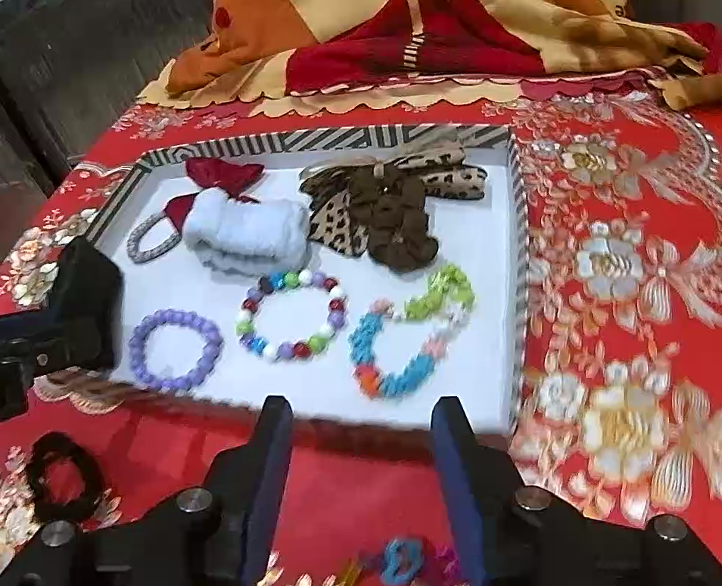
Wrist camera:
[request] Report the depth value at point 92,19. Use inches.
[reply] The distance from the camera to point 92,19 is 28.6 inches.
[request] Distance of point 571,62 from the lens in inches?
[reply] From the viewpoint of this photo, point 571,62 is 15.5 inches away.
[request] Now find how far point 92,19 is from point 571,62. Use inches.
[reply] In the real scene, point 571,62 and point 92,19 are separated by 35.5 inches, point to point.
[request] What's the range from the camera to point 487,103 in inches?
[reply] Seen from the camera, point 487,103 lies at a depth of 15.8 inches.
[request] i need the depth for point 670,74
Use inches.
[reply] The range from the camera to point 670,74 is 15.0 inches.
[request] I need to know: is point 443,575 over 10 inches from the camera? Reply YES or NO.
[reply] NO.
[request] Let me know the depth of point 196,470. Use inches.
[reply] The camera is separated from point 196,470 by 9.2 inches.
